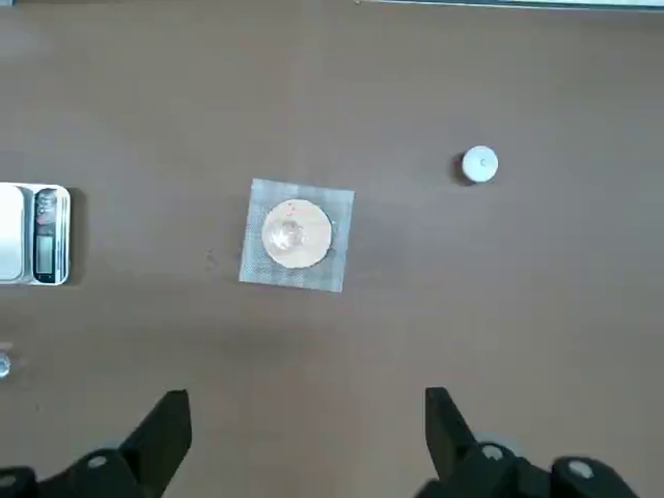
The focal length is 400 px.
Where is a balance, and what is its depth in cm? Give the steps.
Pixel: (35, 213)
Opposite edges: (35, 184), (35, 284)
Span in the image = 284 - 184 = 100 px
Actual span ~ 14.7 cm
Distance from the camera = focal length * actual span / span in the image = 400 * 14.7 / 100 = 58.8 cm
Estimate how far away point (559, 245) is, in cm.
61.3
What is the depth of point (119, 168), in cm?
60.5
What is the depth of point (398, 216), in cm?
61.0
